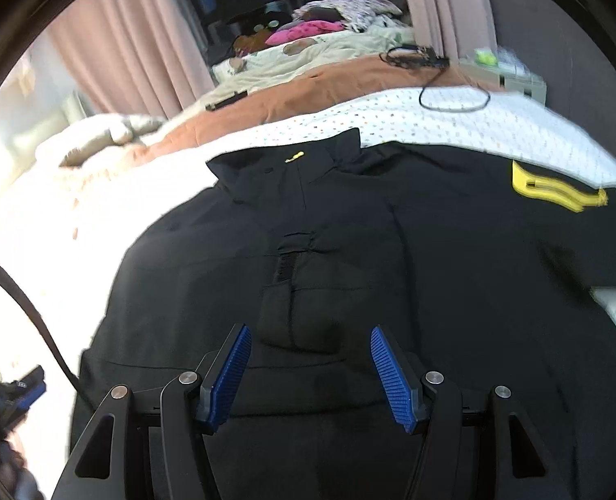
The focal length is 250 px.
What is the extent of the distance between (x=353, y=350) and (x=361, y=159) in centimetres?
26.4

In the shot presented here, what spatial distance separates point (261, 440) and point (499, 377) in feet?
0.629

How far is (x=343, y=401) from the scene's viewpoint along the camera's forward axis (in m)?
0.166

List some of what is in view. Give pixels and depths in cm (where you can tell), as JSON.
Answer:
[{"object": "cream quilt", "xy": [314, 58]}, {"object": "yellow emblem", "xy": [555, 184]}, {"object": "collar", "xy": [289, 165]}, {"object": "chest pocket", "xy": [298, 315], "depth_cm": 22.9}, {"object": "black looped cable", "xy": [452, 99]}]

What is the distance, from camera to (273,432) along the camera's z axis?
15.8cm

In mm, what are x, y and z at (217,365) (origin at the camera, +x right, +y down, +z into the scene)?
(-33, 41, 81)

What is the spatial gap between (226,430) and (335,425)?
0.297 ft

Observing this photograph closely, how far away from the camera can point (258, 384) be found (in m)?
0.193

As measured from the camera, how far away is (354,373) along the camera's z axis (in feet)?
0.594

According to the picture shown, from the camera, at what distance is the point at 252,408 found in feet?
0.578

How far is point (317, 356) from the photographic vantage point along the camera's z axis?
20.1 cm

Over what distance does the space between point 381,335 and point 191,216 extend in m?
0.380

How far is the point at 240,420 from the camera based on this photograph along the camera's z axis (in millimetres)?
169

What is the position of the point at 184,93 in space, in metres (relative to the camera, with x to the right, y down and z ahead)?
(-0.614, -0.795, 1.008)

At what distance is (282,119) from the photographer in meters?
0.561

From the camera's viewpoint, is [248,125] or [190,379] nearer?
[190,379]

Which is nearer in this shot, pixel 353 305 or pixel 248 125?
pixel 353 305

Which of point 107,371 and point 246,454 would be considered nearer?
point 246,454
